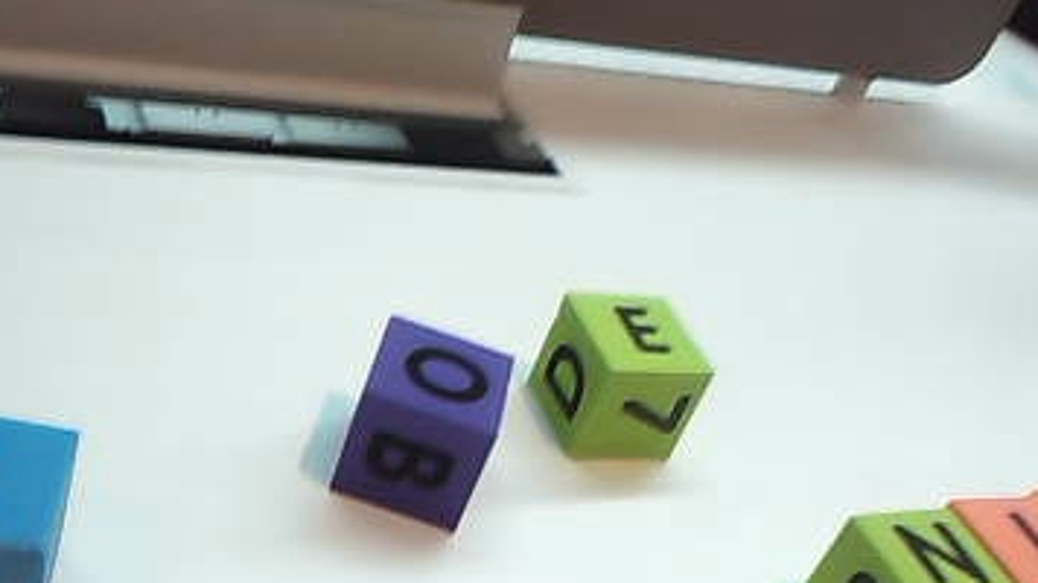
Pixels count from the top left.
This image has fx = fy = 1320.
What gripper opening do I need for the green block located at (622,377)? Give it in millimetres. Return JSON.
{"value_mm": 69}
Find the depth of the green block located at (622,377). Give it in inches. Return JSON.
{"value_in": 21}
